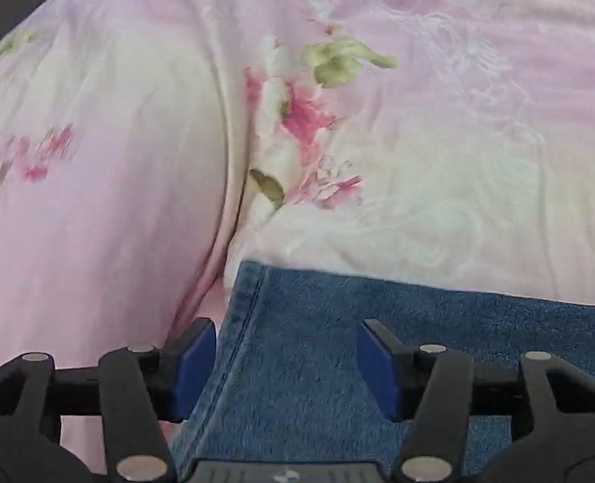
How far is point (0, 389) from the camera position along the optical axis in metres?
0.081

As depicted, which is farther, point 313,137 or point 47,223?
point 313,137

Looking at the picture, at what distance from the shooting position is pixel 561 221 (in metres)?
0.318

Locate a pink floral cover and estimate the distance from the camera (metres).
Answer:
[349, 104], 0.424 metres

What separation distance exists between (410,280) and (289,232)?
0.091 m

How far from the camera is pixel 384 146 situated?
0.381m

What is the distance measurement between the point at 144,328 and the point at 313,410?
0.107m

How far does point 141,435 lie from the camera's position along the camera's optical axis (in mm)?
70

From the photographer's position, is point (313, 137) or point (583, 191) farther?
point (313, 137)

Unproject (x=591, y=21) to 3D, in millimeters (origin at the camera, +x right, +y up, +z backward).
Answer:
(337, 243, -437)

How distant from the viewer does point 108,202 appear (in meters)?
0.283

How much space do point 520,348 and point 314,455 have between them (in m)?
0.140

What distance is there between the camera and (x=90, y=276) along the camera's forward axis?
25.4cm

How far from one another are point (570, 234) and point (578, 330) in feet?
0.245

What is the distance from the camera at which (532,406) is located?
0.255 ft

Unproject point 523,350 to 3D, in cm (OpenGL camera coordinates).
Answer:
(13.9, -6.9, -27.3)

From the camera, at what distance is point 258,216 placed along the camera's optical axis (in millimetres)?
358

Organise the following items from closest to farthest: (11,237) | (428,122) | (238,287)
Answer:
(11,237), (238,287), (428,122)
